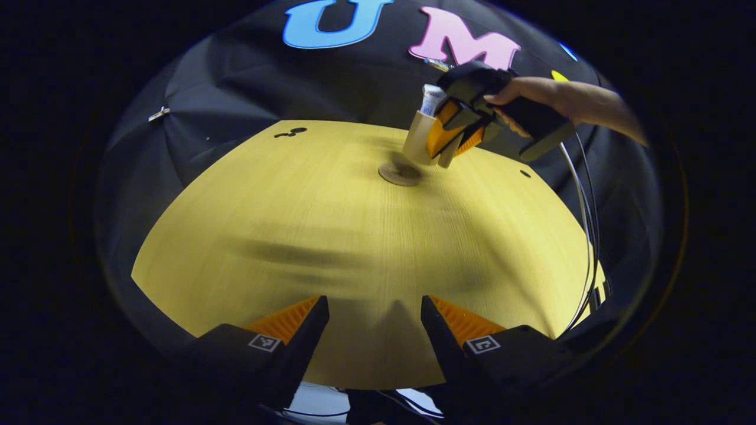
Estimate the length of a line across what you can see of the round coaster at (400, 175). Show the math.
Physical span ≈ 9.2 cm
Opposite edges: (379, 171), (421, 178)
Span in the image = √((421 - 379)² + (178 - 171)²) = 43 px
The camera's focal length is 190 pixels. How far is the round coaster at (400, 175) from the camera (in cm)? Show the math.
Depth = focal length · physical span / span in the image = 190 · 9.2 / 43 = 40.7 cm
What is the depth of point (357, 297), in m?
0.185
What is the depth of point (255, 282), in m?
0.171
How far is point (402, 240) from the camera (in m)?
0.256
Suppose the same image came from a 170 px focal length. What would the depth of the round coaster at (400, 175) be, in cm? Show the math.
Depth = focal length · physical span / span in the image = 170 · 9.2 / 43 = 36.4 cm
